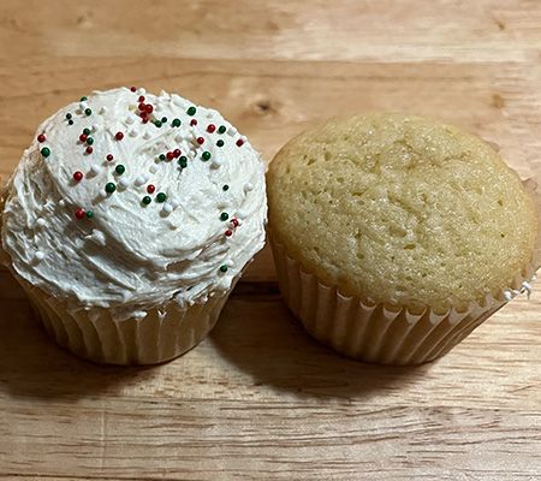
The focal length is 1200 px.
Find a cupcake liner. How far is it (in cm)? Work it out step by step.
Position in the image: (126, 333)
Edges: (45, 326), (210, 328)
Span in the image = √((210 − 45)² + (328 − 326)²) = 165 px
Real span ≈ 5.0 cm
Depth = focal length × real span / span in the image = 1200 × 5.0 / 165 = 36.4 cm
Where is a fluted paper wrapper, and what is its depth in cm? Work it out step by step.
Position in the image: (375, 320)
Edges: (284, 298), (464, 337)
Span in the image = √((464 − 284)² + (337 − 298)²) = 184 px
Real span ≈ 5.7 cm
Depth = focal length × real span / span in the image = 1200 × 5.7 / 184 = 37.2 cm
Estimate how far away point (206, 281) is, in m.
0.341
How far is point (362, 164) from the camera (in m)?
0.365
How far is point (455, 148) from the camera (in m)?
0.371
